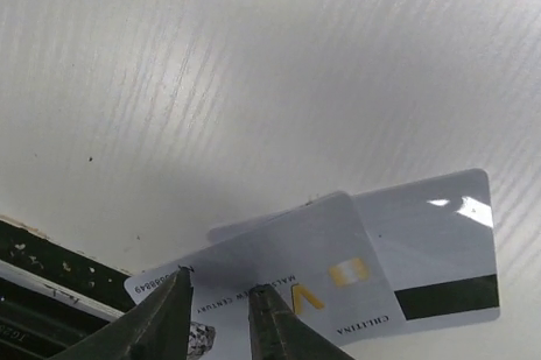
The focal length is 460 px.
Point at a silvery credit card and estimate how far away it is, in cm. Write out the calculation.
Location: (428, 227)
Endpoints: (382, 267), (494, 242)
Size in pixels = sqrt((494 - 382)^2 + (267 - 242)^2) = 115 px
True size ≈ 3.3 cm
Distance = focal length * true size / size in pixels = 460 * 3.3 / 115 = 13.2 cm
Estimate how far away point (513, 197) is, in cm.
12.9
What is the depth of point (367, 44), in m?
0.12
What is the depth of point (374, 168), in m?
0.13
